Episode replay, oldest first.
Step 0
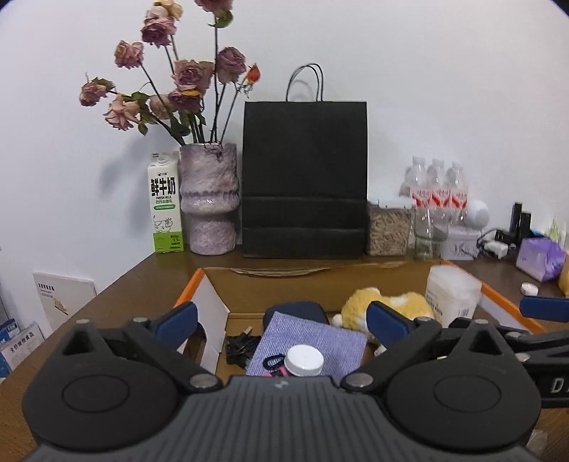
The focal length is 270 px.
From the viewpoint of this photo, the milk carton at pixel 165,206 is 57.0 centimetres away.
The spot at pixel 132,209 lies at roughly 68.2 centimetres from the camera.
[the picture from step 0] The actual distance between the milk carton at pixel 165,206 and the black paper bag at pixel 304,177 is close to 32.1 centimetres.
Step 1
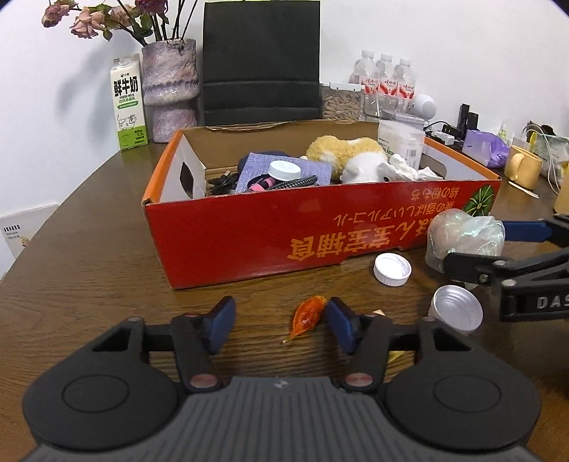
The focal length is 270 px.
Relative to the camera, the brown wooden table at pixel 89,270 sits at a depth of 20.0 centimetres.
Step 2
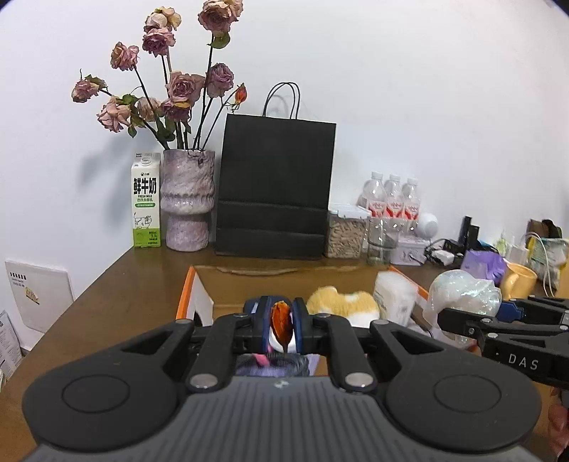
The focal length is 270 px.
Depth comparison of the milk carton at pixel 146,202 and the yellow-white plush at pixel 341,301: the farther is the milk carton.
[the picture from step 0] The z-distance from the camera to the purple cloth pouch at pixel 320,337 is 23.6 centimetres.
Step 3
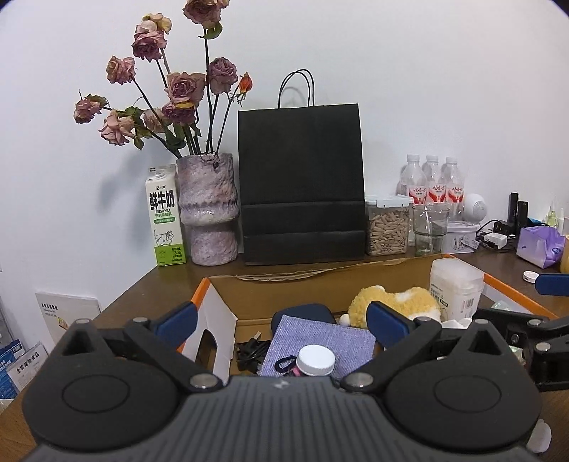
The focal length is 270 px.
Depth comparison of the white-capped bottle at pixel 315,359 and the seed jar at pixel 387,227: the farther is the seed jar.
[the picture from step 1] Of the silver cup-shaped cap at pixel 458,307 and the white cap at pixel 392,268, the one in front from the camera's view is the silver cup-shaped cap.
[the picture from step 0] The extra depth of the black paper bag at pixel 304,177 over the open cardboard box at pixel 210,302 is 23.7 centimetres.
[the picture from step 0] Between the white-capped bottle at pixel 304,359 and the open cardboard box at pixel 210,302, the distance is 14.5 centimetres.
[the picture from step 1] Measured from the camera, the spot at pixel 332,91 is 54.4 centimetres away.
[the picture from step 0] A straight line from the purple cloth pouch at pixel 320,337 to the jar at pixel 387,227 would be 38.1 centimetres long.
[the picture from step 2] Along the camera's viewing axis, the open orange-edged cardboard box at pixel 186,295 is 29.1 centimetres out.
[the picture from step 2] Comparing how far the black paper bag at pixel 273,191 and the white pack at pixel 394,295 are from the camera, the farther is the black paper bag.
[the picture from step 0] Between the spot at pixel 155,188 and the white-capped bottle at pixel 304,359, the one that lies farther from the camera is the spot at pixel 155,188.
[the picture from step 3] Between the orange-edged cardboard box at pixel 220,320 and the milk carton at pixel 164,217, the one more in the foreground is the orange-edged cardboard box.
